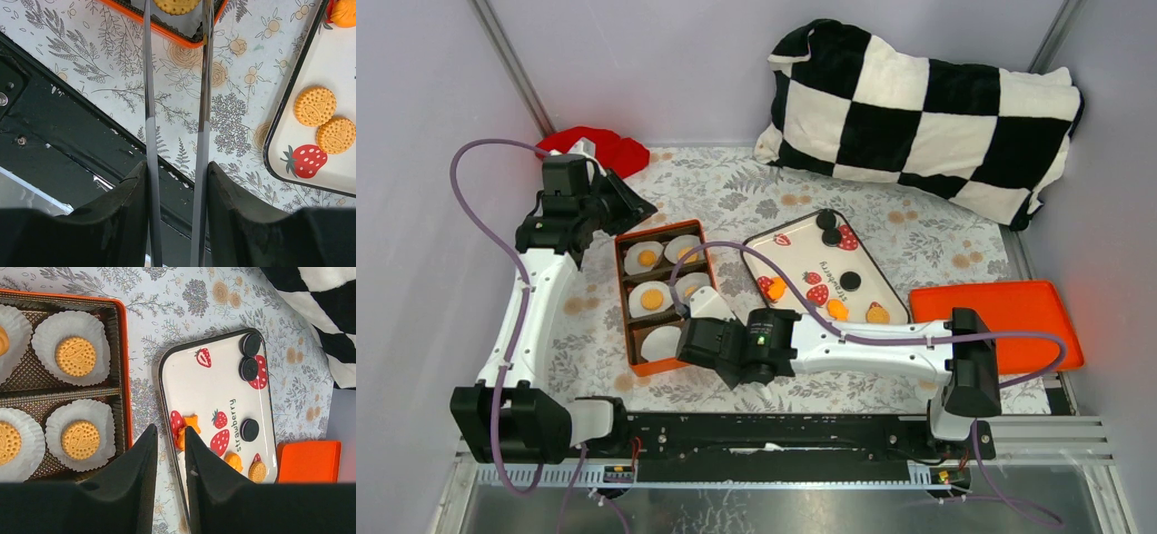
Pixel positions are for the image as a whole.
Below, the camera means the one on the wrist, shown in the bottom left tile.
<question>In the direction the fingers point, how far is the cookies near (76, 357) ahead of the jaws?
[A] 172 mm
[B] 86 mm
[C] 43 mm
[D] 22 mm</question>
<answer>[A] 172 mm</answer>
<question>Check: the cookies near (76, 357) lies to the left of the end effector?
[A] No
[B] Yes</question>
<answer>[B] Yes</answer>
